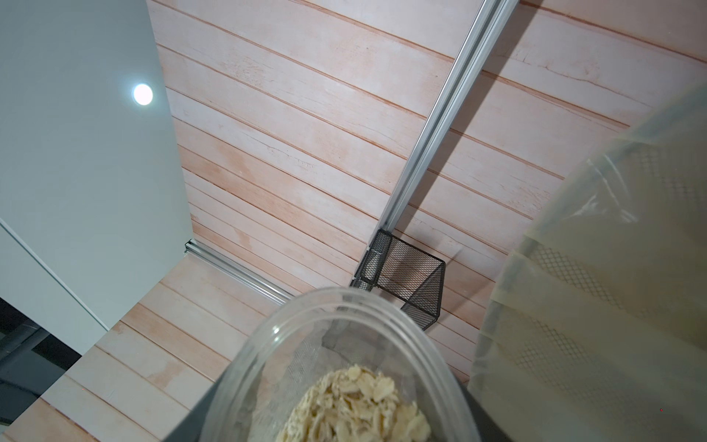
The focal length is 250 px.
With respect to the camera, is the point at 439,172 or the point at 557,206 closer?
the point at 557,206

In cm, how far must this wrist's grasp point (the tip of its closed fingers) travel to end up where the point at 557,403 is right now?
16.3

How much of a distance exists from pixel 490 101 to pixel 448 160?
0.089 metres

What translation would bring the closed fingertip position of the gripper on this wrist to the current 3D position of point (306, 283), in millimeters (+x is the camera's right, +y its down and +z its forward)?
(-98, 128, 632)

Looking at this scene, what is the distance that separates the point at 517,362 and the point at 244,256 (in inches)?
29.30

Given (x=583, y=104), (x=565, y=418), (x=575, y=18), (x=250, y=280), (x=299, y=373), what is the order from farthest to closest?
(x=250, y=280) > (x=583, y=104) > (x=575, y=18) > (x=565, y=418) > (x=299, y=373)

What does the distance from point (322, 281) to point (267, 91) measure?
0.459 meters

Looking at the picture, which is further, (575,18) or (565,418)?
(575,18)

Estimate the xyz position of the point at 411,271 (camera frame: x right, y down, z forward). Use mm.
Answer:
(146, 102, 504)

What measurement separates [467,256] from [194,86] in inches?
24.78

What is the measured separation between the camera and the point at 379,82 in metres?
0.374

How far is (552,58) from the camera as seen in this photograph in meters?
0.292

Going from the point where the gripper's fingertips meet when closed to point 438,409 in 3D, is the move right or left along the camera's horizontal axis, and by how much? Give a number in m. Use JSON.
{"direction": "right", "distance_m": 0.025}

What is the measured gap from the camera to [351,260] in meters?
0.602

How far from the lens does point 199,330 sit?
2.288 feet

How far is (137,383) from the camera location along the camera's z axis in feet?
1.964

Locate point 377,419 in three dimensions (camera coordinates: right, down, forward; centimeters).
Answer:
(1.0, 5.0, 6.6)

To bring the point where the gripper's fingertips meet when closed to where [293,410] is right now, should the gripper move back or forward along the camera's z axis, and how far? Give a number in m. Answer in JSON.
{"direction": "back", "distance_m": 0.024}

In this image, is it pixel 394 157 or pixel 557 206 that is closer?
pixel 557 206

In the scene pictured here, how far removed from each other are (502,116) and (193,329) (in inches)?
33.10

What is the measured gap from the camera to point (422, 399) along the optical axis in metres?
0.067

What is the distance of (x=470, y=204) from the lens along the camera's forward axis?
41.0 centimetres

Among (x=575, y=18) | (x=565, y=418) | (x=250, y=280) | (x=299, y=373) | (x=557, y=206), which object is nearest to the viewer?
(x=299, y=373)

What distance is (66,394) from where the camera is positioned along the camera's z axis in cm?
56.1

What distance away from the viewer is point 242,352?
72 millimetres

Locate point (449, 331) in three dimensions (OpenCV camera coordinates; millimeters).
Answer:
(265, 255, 593)

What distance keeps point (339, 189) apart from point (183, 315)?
0.589 meters
